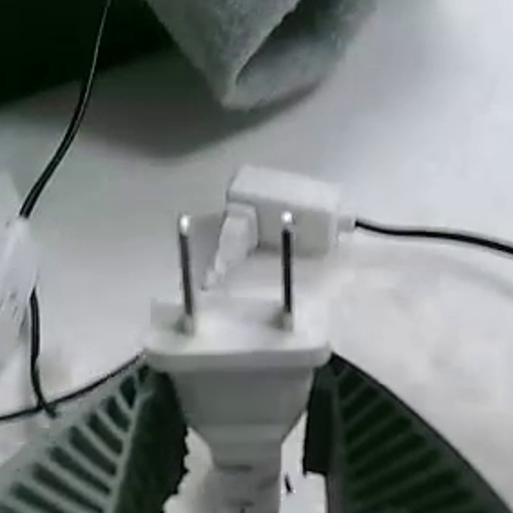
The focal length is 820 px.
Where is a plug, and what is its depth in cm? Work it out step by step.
Location: (241, 356)
Opposite edges: (148, 335), (310, 385)
Apparent size = sqrt((310 - 148)^2 + (385 - 335)^2) = 170 px
Actual size ≈ 2.5 cm
Depth = focal length * actual size / apparent size = 820 * 2.5 / 170 = 12.1 cm
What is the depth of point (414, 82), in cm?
40.7
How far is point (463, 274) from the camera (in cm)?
31.7
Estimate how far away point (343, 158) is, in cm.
37.3
